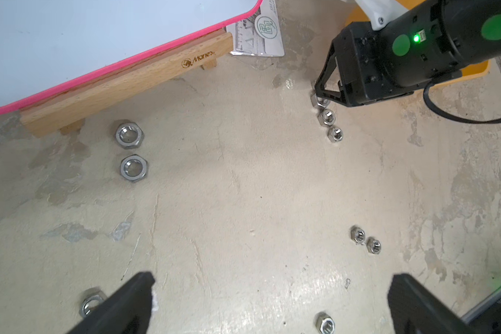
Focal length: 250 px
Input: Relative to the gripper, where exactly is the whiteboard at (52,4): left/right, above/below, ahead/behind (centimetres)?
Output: Left 15.1 centimeters, up 9.2 centimeters and forward 12.6 centimeters.
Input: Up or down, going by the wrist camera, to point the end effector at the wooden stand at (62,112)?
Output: Up.
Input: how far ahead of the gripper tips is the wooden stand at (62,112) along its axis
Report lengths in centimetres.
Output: 12.2 centimeters.
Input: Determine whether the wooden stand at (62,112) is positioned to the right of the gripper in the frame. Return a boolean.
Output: False
